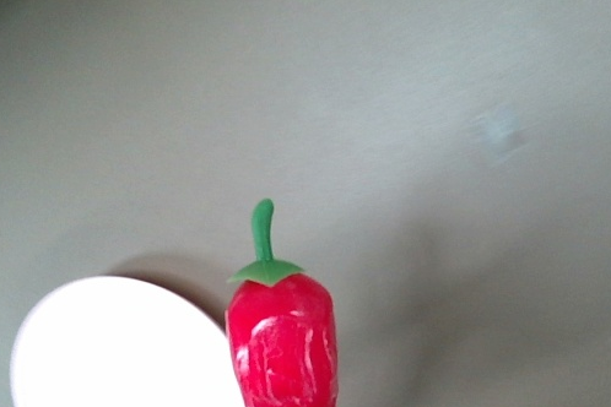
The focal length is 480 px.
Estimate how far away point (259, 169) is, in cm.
31.2
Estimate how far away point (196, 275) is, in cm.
33.8
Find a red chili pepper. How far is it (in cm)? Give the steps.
Position in the image: (280, 310)
Endpoints: (240, 385), (335, 374)
Size in pixels = sqrt((335 - 240)**2 + (385 - 374)**2) = 96 px
Real size ~ 2.6 cm
Depth = focal length * real size / size in pixels = 480 * 2.6 / 96 = 13.0 cm
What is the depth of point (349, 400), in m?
0.337
